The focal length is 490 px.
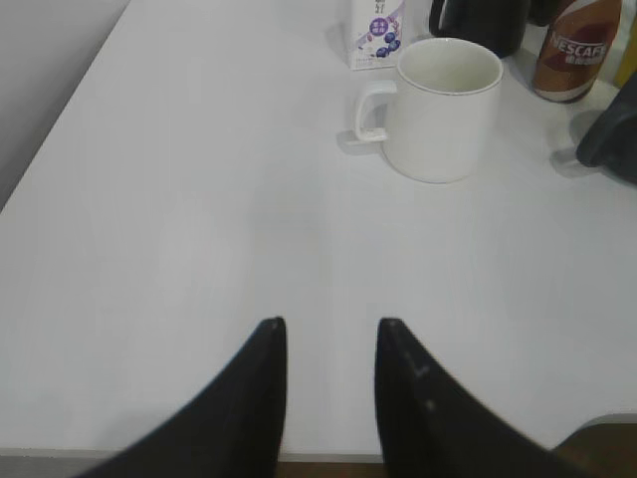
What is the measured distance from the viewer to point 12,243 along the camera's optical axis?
37.1 centimetres

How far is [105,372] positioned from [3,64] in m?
0.403

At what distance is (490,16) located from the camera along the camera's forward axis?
1.641ft

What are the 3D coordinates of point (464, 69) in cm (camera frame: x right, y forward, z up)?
(11.9, 40.1, 12.4)

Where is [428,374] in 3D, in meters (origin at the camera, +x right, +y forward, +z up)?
(0.020, 0.089, -0.028)

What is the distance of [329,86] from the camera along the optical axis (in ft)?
1.662

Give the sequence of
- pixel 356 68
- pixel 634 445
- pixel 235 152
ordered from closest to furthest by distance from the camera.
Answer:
pixel 634 445, pixel 235 152, pixel 356 68

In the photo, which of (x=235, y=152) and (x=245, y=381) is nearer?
(x=245, y=381)

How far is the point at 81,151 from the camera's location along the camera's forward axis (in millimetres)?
441

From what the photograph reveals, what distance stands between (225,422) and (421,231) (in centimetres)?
31.2

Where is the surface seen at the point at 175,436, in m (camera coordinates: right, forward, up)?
(-0.020, 0.070, -0.031)

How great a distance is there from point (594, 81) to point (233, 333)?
442 mm

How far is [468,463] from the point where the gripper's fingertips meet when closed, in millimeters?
59

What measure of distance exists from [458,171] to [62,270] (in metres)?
0.310

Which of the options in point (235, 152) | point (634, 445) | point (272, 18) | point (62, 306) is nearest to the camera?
point (634, 445)

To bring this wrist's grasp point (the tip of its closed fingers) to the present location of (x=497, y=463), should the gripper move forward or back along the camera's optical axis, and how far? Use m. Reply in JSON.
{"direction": "back", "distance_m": 0.057}

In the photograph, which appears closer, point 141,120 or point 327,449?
point 327,449

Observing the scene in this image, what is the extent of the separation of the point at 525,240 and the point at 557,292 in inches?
1.82

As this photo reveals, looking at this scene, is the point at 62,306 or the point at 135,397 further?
the point at 62,306

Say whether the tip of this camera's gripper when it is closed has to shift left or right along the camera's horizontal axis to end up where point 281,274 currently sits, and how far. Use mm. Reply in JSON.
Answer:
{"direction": "left", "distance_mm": 29}

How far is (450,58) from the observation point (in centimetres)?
40.2

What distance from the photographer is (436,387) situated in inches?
3.34

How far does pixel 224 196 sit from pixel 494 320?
224 mm

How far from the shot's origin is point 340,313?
32.5 centimetres

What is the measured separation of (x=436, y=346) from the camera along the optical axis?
30.8 cm

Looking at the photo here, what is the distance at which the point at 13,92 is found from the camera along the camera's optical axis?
1.791 feet

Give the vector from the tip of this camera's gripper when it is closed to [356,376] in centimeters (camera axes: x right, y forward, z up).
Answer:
(2.0, 17.5, -5.8)
